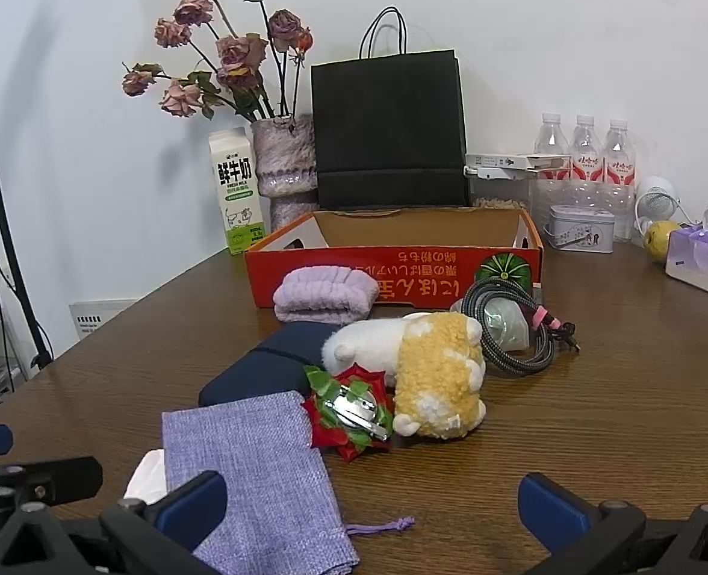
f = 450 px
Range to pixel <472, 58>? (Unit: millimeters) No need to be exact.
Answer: 726
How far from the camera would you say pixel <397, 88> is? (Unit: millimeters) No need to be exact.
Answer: 686
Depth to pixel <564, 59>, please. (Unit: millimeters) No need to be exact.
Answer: 671
